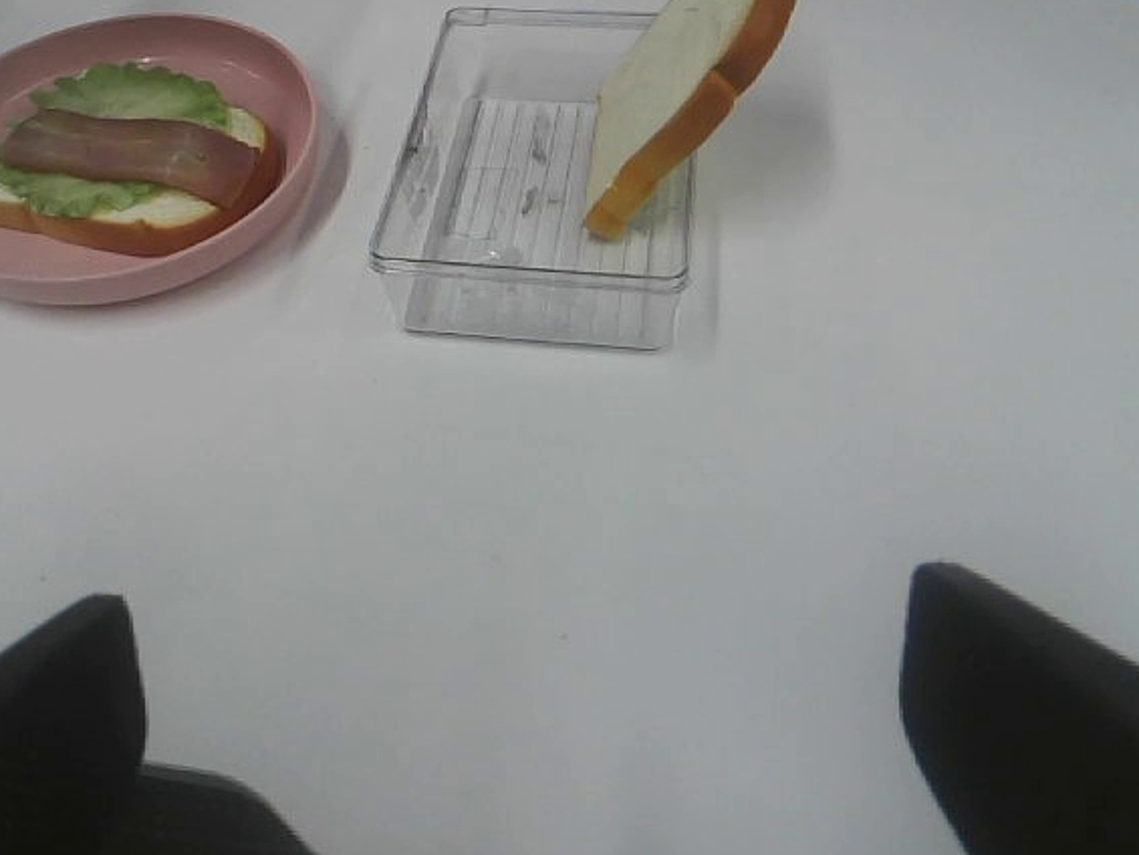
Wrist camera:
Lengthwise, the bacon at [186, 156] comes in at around 12.0 cm.
